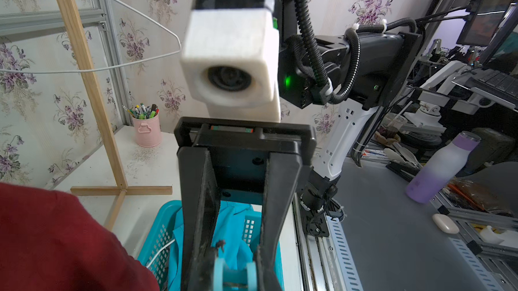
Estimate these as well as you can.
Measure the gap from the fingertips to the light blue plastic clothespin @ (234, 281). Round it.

~2 centimeters

